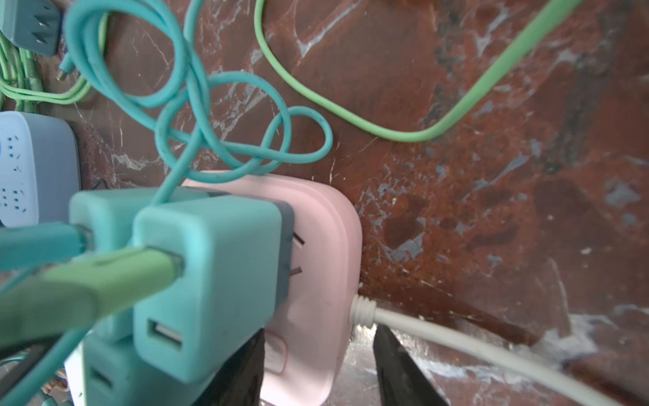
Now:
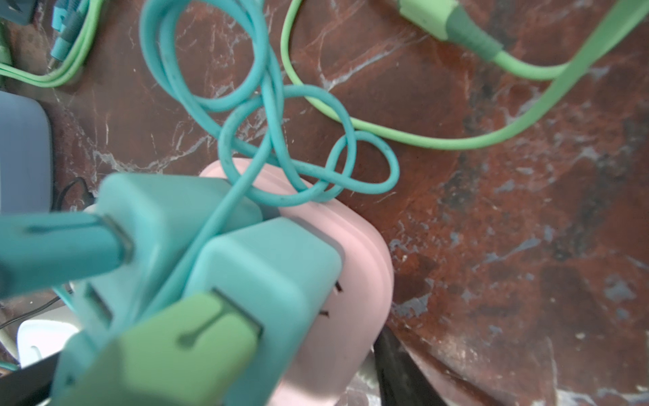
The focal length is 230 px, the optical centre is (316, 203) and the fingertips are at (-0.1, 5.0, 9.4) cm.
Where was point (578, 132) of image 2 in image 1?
[551, 37]
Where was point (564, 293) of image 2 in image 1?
[562, 208]
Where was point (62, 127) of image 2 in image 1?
[85, 139]
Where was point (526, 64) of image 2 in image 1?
out of view
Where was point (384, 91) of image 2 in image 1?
[356, 41]
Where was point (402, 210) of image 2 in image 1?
[386, 153]
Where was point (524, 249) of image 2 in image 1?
[513, 169]
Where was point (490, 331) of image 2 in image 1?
[490, 262]
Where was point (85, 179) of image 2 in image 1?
[106, 181]
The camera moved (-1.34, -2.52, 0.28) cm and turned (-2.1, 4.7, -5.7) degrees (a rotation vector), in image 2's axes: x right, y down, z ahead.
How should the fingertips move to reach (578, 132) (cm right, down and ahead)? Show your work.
Match in image 1: (551, 37)
Lens distortion: small, but non-square pixels can throw off triangulation
Estimated depth ≈ 8.2 cm
Right of the camera = (x - centre x) × depth / focal length = (578 - 316) × 8.2 / 230 = 9.3 cm
Down from the camera = (y - centre y) × depth / focal length = (132 - 203) × 8.2 / 230 = -2.5 cm
Offset = (right, down, depth) - fingertips = (9.3, -2.5, 8.2) - (-0.1, 5.0, 9.4) = (9.4, -7.5, -1.2) cm
Between the fingers? no
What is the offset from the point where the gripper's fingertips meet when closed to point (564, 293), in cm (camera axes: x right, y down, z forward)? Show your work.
Match in image 1: (562, 208)
Lens distortion: small, but non-square pixels can throw off triangulation
Estimated depth ≈ 8.7 cm
Right of the camera ≈ 9.5 cm
Down from the camera ≈ 3.2 cm
Offset = (right, down, depth) - fingertips = (9.5, 3.2, 8.7) - (-0.1, 5.0, 9.4) = (9.6, -1.8, -0.7) cm
Between the fingers? no
